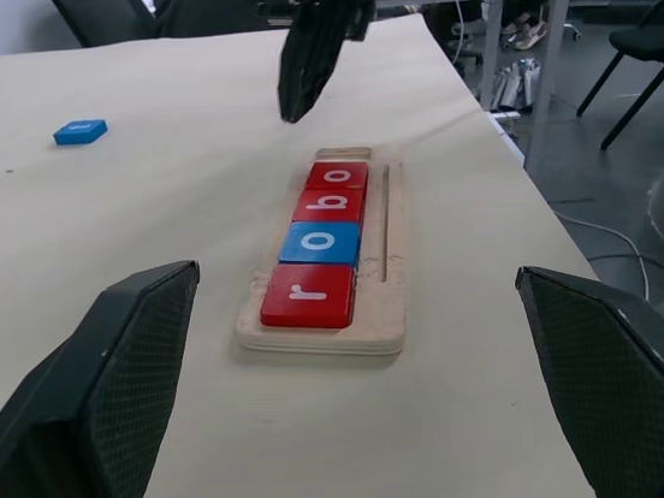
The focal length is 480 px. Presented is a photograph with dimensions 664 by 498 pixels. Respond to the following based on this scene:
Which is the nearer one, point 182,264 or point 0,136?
point 182,264

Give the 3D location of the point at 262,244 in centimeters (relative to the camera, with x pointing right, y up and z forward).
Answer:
(-3.3, 0.2, 22.7)

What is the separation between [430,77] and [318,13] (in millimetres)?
195

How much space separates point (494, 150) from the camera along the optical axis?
29.3 cm

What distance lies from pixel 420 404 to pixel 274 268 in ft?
0.255

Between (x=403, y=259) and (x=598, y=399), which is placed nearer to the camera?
(x=598, y=399)

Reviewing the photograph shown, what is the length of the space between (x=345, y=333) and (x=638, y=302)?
101 mm

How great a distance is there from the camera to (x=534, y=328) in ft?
0.318

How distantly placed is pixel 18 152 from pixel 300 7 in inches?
10.07

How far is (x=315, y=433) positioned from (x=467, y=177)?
7.07 inches

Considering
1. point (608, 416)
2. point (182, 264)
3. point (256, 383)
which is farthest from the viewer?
point (256, 383)

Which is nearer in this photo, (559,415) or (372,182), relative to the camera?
(559,415)

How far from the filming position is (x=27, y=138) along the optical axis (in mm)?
389

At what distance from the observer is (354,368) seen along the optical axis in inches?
6.25

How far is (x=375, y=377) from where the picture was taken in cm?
15.5

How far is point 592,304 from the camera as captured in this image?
0.250 feet

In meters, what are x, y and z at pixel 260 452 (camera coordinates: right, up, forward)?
(-0.020, -0.058, 0.133)

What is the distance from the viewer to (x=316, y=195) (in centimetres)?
24.0

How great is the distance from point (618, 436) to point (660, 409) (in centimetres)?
1.0

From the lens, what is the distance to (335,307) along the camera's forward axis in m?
0.167

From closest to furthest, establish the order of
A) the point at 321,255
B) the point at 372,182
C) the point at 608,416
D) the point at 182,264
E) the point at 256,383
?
the point at 608,416, the point at 182,264, the point at 256,383, the point at 321,255, the point at 372,182

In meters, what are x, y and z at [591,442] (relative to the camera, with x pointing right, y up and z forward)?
(0.042, -0.032, 0.077)

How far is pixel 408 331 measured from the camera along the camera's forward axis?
17.1cm
